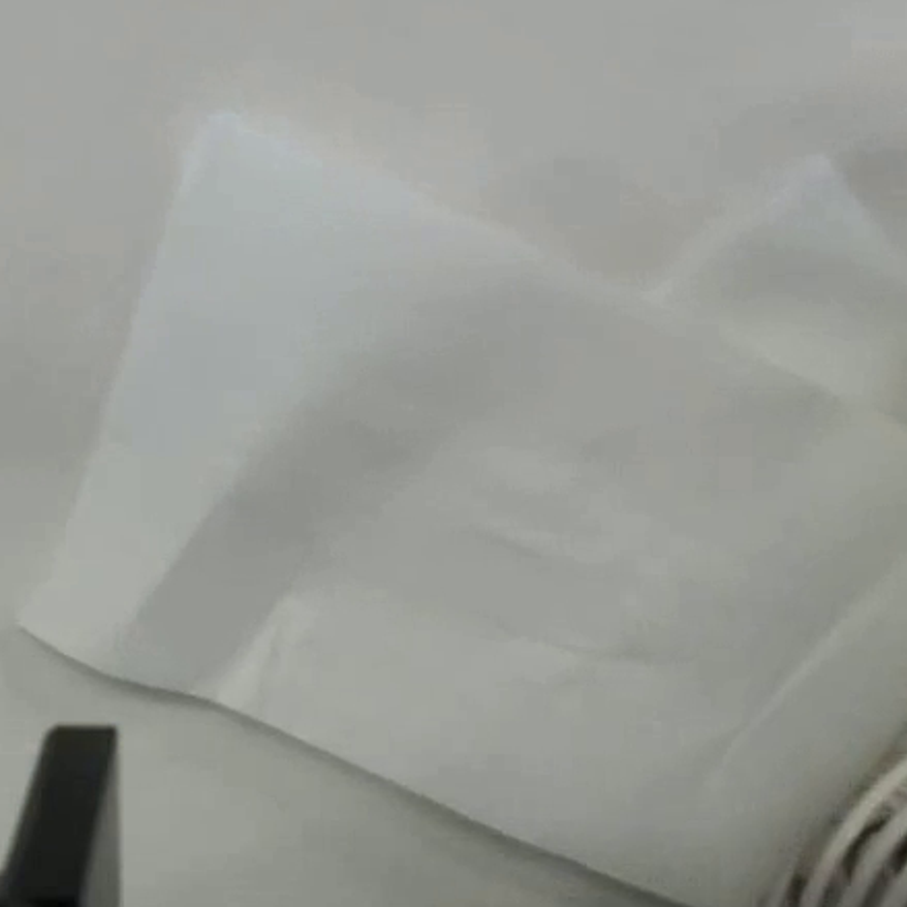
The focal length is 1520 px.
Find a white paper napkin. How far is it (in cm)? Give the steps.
Position in the image: (484, 529)
Edges: (447, 804), (649, 304)
Size in pixels = sqrt((649 - 447)^2 + (804 - 304)^2) = 539 px
Actual size: about 8.6 cm
Distance = focal length * actual size / size in pixels = 1520 * 8.6 / 539 = 24.3 cm
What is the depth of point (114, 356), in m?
0.225
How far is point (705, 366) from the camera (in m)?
0.244
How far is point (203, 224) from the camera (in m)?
0.223
